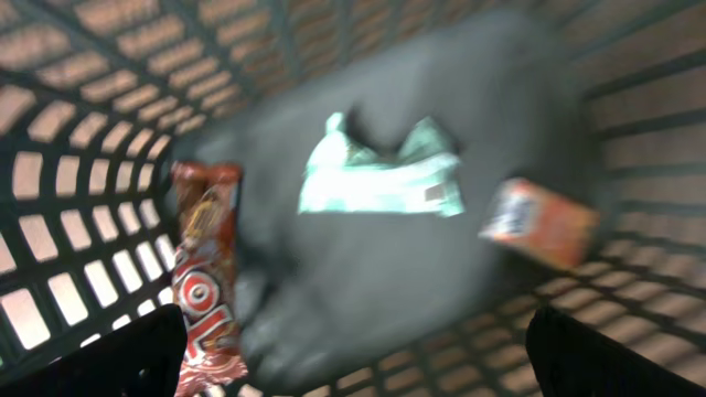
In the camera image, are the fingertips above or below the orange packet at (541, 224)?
Below.

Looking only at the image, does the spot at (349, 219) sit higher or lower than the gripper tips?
Higher.

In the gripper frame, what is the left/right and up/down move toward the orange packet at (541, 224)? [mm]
147 millimetres right, 70 millimetres down.

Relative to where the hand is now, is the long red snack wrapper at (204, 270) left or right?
Left.

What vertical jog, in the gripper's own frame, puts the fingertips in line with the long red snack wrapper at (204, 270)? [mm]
81 millimetres down.

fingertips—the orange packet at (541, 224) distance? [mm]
~238 millimetres.

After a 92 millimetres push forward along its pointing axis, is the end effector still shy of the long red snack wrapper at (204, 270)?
Yep.

